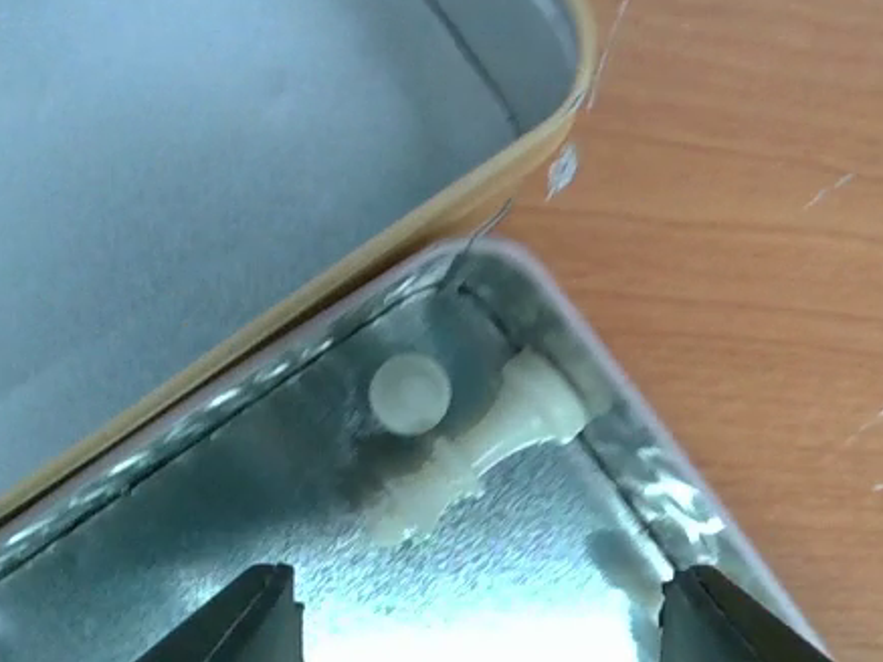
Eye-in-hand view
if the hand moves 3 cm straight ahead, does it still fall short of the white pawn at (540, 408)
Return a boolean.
True

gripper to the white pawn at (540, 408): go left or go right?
Confirmed: right.

